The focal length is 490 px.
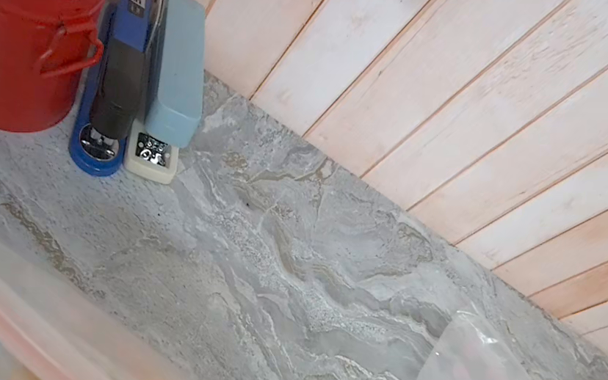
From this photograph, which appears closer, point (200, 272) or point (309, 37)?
point (200, 272)

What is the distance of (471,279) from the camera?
0.558 metres

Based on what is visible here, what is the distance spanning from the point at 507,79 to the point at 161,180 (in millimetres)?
295

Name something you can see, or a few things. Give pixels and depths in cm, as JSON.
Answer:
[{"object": "red pencil cup", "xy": [4, 39], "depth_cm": 27.1}]

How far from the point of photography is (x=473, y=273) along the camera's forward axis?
1.853ft

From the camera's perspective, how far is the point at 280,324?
15.00 inches

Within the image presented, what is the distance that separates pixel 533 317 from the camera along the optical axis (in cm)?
60.2

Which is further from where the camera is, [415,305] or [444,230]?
[444,230]

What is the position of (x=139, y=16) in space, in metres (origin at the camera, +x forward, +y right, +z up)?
(0.383, -0.122, 0.115)

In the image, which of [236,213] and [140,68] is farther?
[236,213]

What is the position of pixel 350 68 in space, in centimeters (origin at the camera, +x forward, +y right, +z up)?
(45.5, 3.8, 9.3)

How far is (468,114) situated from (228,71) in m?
0.217

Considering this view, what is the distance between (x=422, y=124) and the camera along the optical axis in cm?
48.5

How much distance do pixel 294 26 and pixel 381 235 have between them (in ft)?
0.652

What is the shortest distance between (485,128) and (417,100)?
2.74 inches

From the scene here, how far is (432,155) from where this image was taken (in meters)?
0.507

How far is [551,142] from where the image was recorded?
1.580 feet

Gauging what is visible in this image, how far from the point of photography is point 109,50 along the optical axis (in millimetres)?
337
